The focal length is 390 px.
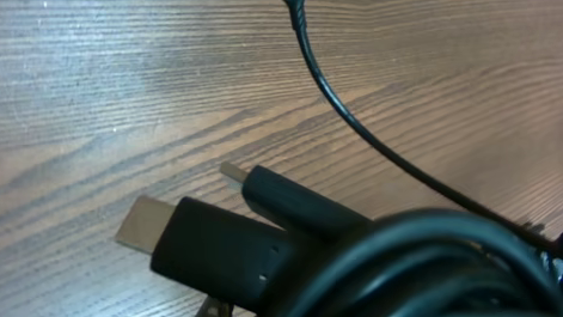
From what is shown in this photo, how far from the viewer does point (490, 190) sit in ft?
1.54

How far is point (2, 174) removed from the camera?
0.679ft

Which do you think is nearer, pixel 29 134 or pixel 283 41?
pixel 29 134

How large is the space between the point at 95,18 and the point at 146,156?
0.291ft

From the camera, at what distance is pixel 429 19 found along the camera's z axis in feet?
1.29

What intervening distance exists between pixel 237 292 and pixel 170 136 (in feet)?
0.63

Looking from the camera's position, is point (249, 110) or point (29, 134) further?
point (249, 110)

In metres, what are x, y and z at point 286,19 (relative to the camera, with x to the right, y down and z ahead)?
(0.003, -0.107, 0.304)

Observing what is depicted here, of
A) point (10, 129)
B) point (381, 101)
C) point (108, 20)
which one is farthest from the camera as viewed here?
point (381, 101)

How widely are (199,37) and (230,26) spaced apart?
2.6 centimetres

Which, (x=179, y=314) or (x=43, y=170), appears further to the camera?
(x=179, y=314)

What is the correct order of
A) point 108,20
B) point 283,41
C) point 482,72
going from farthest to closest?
point 482,72
point 283,41
point 108,20

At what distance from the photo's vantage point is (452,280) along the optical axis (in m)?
0.08

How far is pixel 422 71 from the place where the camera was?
1.289ft

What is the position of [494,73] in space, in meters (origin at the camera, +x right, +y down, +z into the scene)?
(0.243, -0.097, 0.459)

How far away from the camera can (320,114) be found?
32.6 cm

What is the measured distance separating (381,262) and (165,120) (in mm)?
208

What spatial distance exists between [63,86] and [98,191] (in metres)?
0.07

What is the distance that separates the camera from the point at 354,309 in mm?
71

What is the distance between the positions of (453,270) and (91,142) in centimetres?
21.7

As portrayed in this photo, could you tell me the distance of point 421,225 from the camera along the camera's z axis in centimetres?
8.2

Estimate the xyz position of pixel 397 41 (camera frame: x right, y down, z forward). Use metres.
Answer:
(0.108, -0.109, 0.372)

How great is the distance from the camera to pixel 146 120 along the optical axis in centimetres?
24.9
